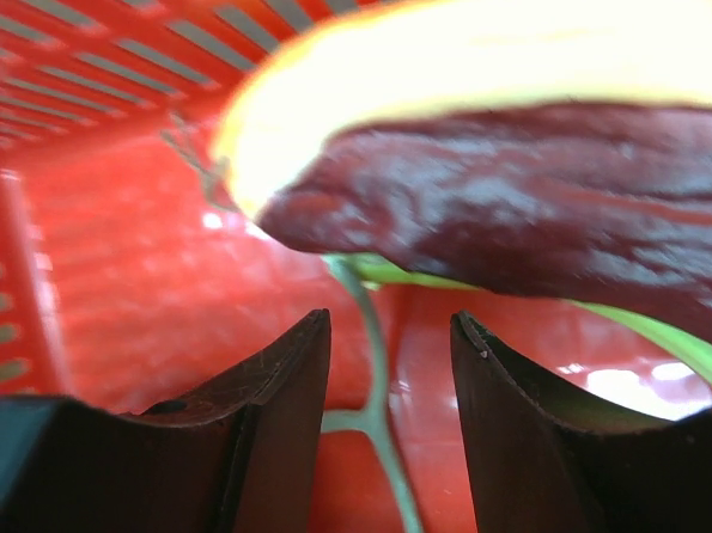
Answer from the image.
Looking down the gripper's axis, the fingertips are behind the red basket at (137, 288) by 4.2 cm.
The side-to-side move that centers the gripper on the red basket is 11.2 cm to the left.
